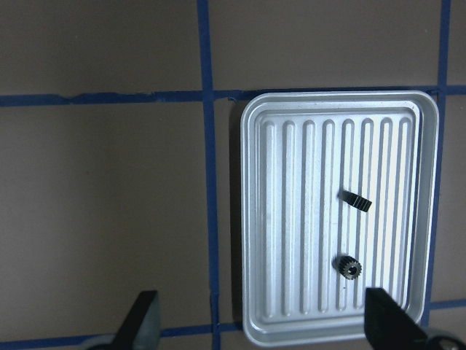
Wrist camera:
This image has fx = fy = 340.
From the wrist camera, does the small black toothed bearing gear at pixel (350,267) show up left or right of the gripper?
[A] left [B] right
[B]

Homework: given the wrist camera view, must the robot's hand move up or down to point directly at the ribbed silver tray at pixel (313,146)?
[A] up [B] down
[A]

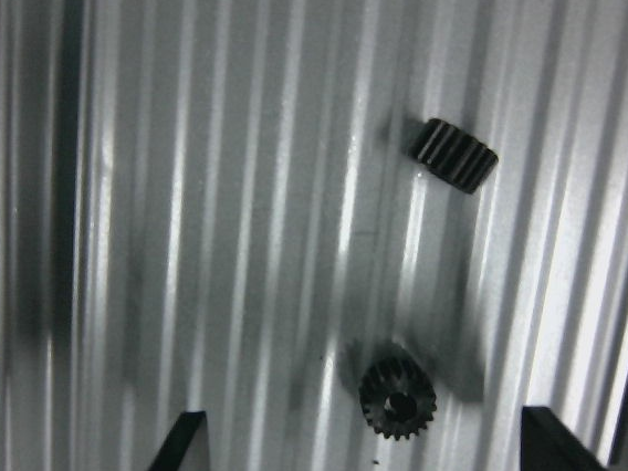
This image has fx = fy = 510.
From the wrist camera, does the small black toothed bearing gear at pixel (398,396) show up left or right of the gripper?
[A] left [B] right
[B]

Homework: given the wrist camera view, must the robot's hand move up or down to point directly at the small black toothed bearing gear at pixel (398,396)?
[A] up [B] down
[A]

